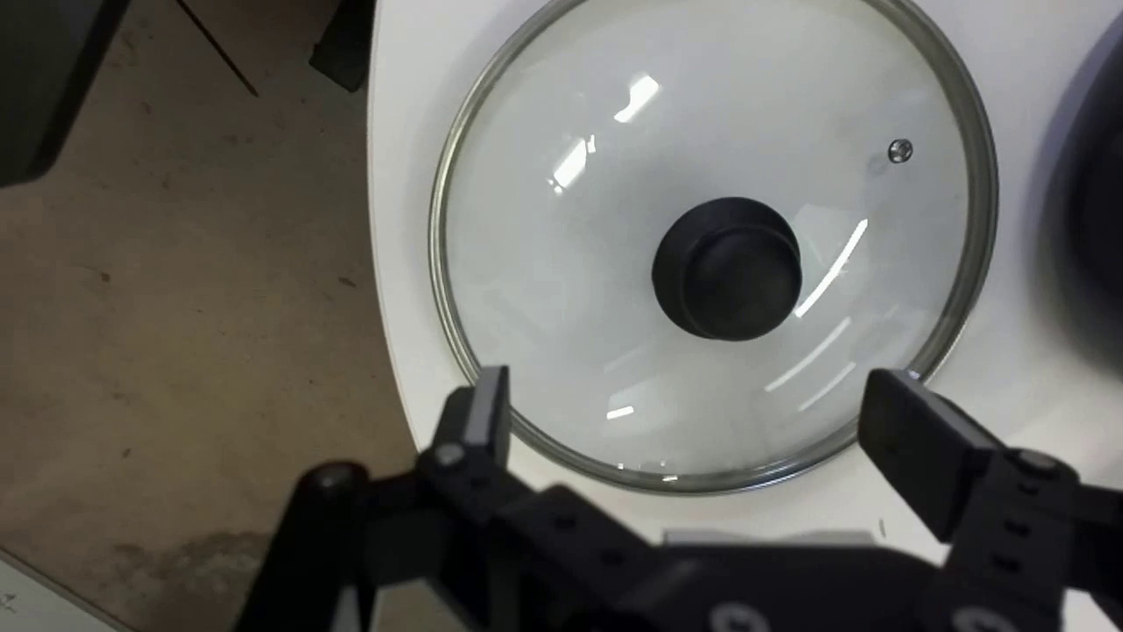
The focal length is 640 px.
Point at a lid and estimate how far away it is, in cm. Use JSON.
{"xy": [809, 159], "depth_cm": 28.9}
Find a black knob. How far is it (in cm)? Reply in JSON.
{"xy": [726, 275], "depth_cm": 23.3}
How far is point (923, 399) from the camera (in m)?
0.139
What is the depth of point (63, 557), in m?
1.311
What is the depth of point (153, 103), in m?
1.021
